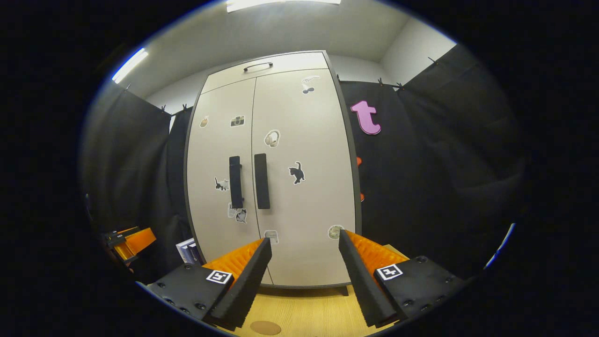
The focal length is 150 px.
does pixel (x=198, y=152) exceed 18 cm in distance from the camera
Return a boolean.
True
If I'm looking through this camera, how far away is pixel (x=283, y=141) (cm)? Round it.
38 cm.
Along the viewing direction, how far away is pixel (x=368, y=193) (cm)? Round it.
86 cm.
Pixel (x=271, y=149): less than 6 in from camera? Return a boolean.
False
